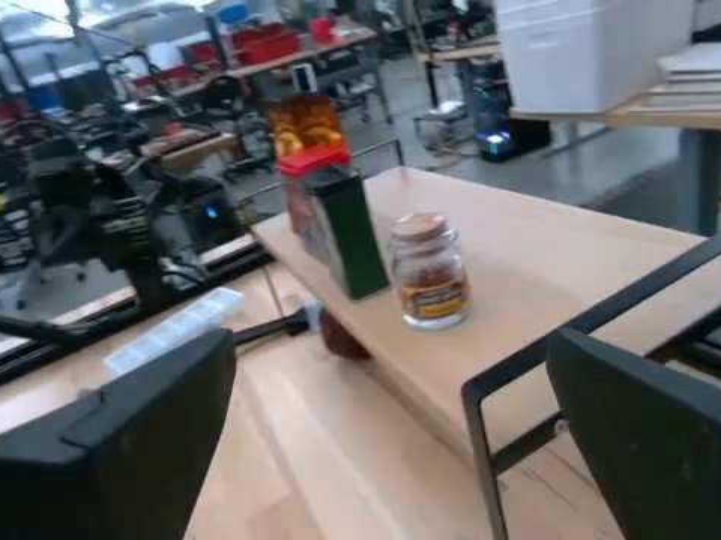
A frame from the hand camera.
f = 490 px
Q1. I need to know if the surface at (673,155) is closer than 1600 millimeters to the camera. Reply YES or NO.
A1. NO

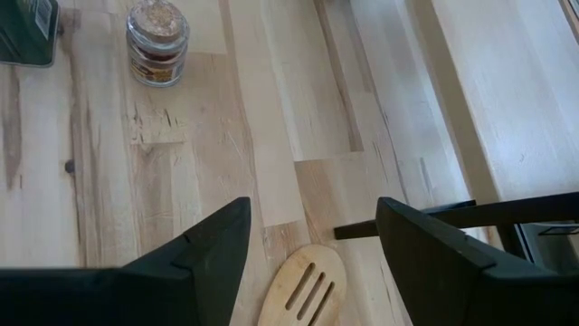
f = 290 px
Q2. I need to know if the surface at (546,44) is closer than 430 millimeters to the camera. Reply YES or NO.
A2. YES

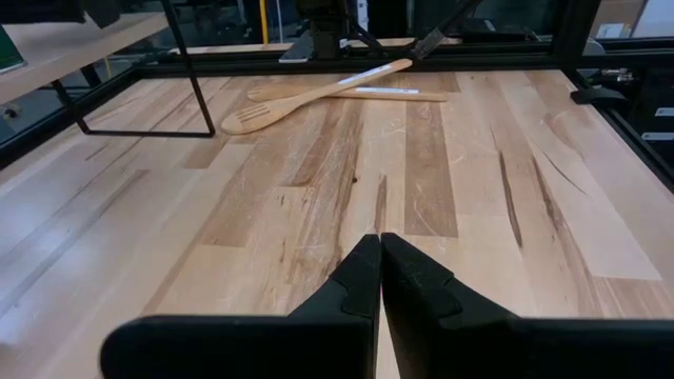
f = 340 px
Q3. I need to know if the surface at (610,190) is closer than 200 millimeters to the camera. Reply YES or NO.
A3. NO

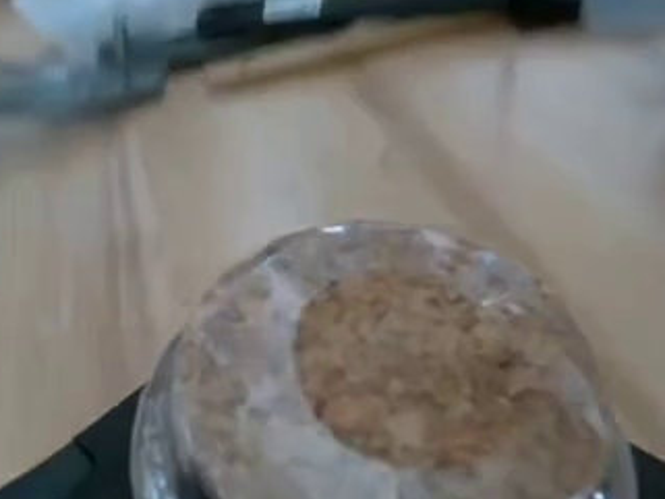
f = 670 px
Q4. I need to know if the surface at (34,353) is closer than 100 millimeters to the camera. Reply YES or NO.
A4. NO

